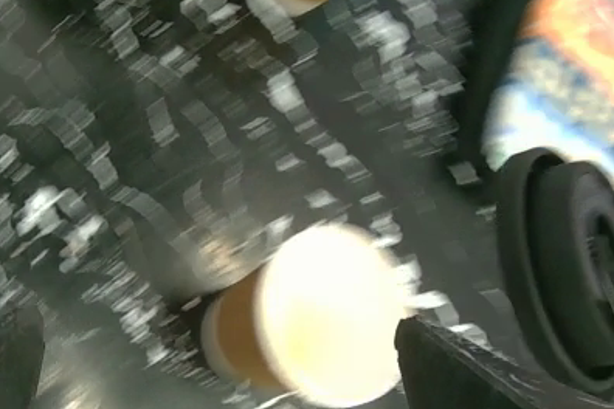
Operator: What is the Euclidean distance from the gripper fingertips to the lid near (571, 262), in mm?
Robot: 115
